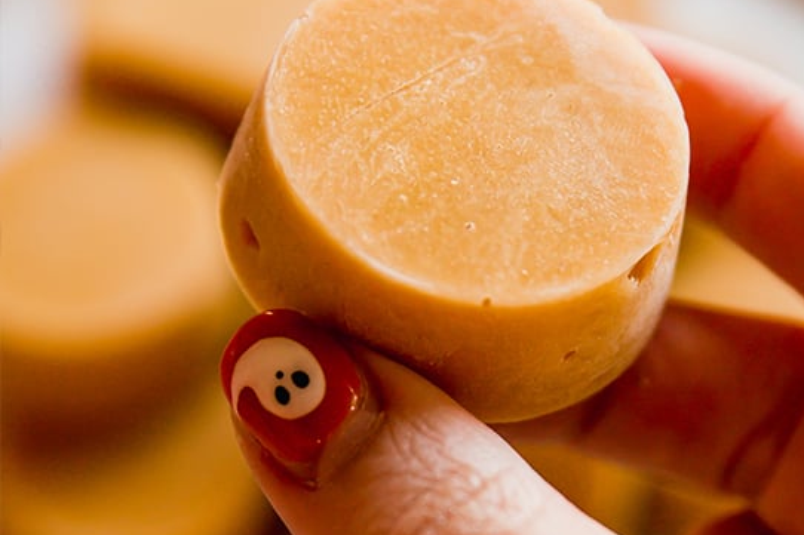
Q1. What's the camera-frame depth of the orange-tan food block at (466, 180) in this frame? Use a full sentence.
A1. The orange-tan food block at (466, 180) has a depth from the camera of 177 mm.

